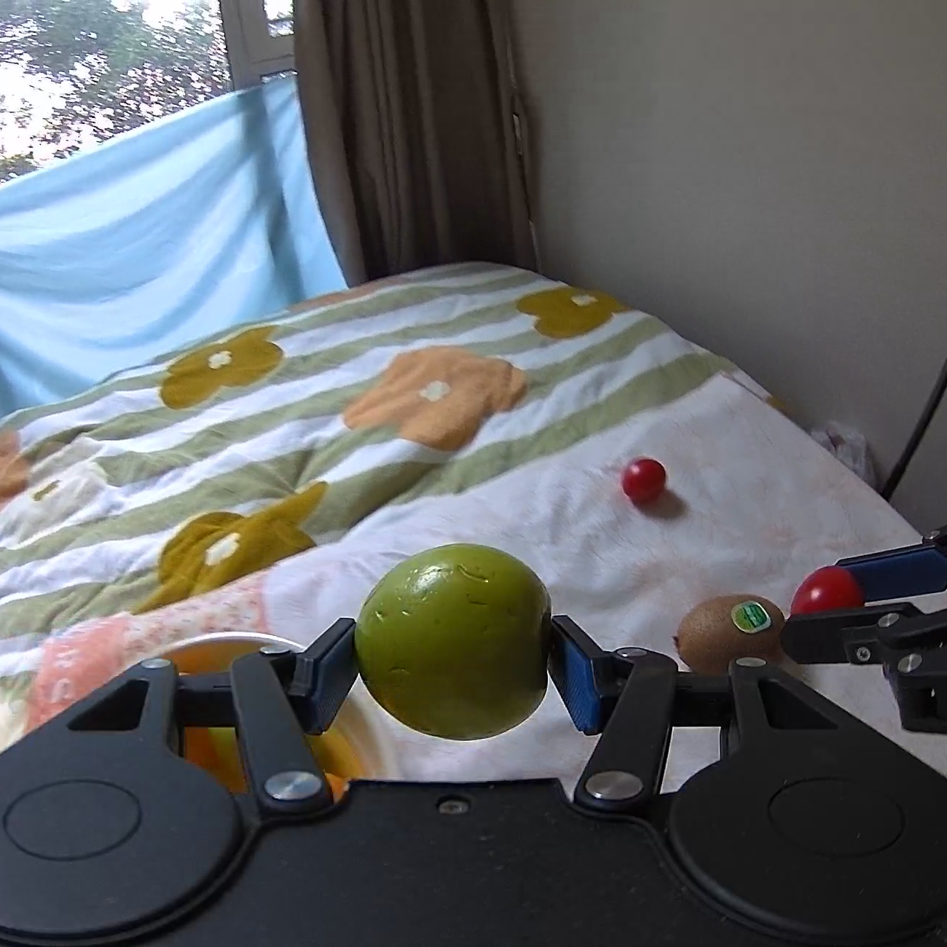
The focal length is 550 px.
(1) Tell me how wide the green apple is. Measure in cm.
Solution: 4.9
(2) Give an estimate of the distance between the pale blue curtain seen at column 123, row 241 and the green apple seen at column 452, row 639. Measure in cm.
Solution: 149.2
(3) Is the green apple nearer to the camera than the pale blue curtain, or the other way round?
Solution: green apple
